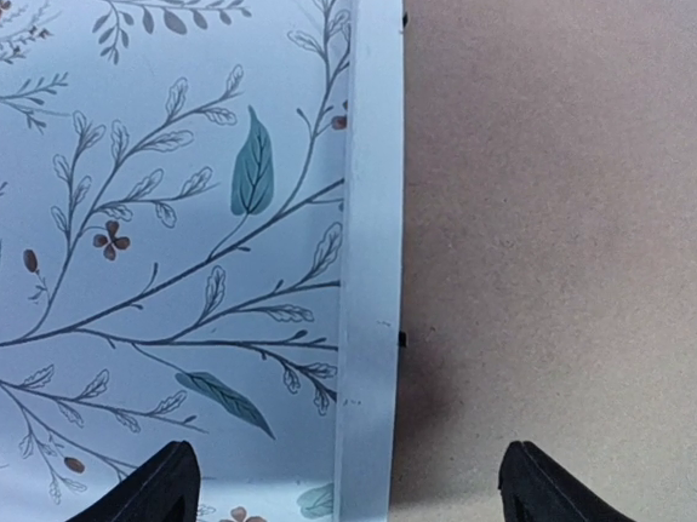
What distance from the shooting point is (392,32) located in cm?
12.0

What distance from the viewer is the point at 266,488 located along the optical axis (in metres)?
0.119

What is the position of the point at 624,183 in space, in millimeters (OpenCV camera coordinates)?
(103, -29, 129)

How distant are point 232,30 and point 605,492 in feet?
0.738

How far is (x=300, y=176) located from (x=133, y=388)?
0.281ft

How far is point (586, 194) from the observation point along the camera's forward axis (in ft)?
0.417

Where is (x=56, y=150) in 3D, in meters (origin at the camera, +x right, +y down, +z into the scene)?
(-0.100, -0.038, 0.114)

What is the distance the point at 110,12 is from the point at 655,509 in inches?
12.16

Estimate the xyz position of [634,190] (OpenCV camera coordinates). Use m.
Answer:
(0.108, -0.027, 0.129)

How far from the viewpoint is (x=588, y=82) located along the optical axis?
129mm

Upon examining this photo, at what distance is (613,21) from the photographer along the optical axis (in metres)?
0.132

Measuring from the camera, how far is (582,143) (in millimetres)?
128

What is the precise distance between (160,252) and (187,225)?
0.039ft

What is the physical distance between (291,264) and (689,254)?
159 millimetres

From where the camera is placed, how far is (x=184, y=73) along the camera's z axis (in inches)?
4.77

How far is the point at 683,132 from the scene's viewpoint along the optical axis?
135 mm

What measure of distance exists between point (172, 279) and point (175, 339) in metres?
0.019

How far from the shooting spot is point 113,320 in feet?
0.377
